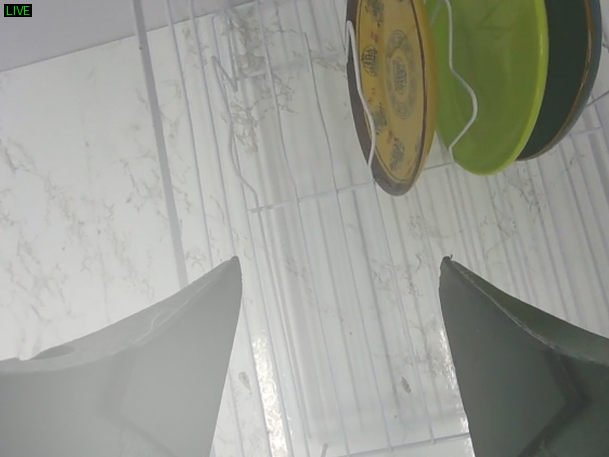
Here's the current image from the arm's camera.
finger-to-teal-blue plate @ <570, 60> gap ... 16.5 cm
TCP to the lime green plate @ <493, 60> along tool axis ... 13.7 cm
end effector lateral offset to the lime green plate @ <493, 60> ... 8.6 cm to the right
